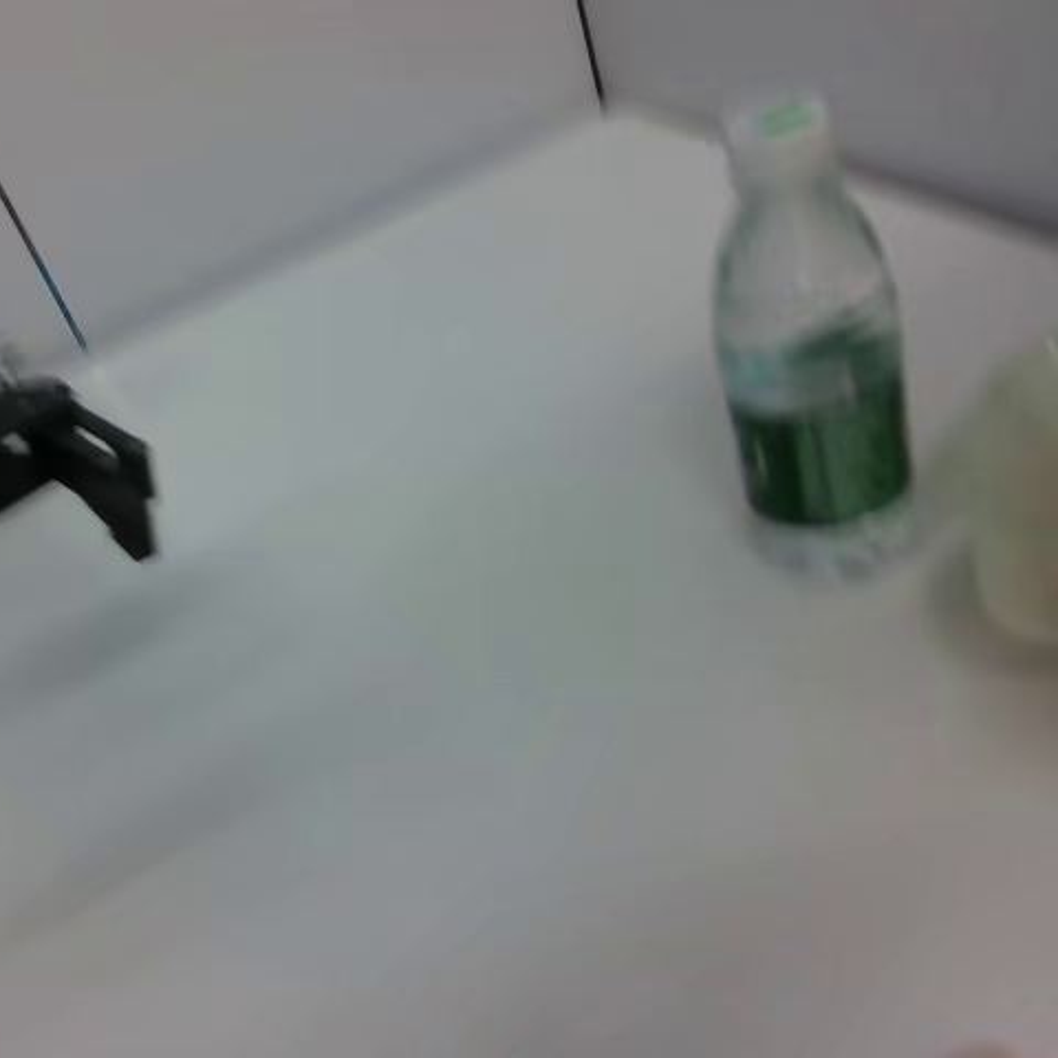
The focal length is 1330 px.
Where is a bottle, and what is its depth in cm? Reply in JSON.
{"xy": [805, 296], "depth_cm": 43.0}
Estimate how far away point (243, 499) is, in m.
0.698
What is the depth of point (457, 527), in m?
0.615
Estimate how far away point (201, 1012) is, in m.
0.444
